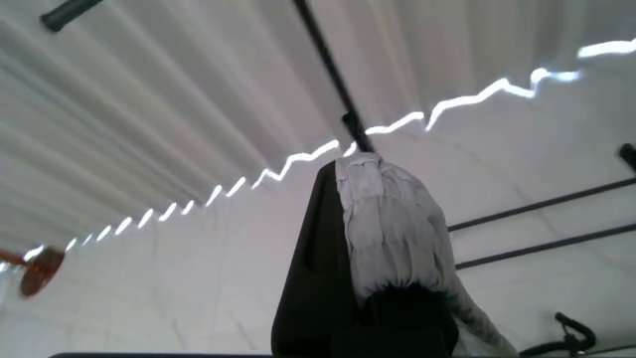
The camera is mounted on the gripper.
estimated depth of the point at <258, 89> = 135.9 centimetres
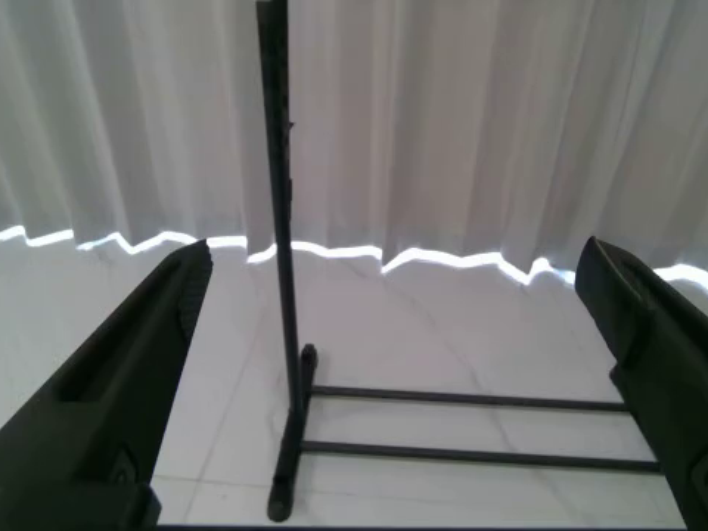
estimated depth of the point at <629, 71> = 116.7 centimetres
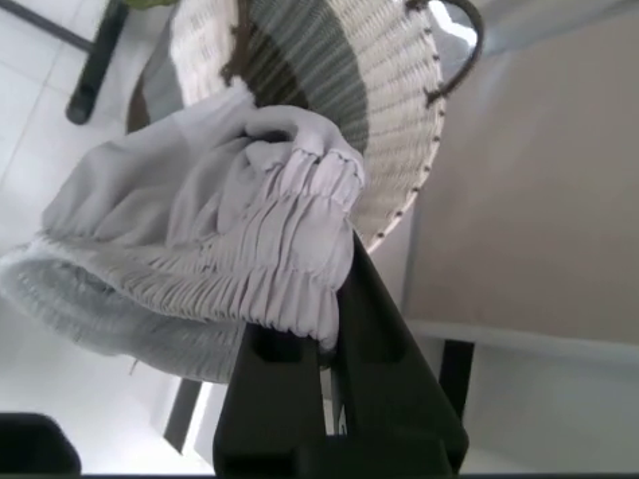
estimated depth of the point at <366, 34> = 68.1 centimetres
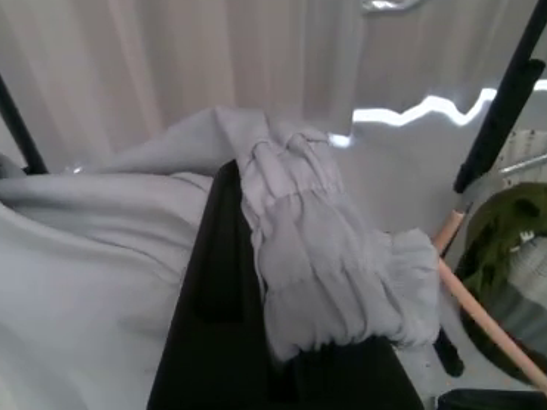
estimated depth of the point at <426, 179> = 157.2 centimetres
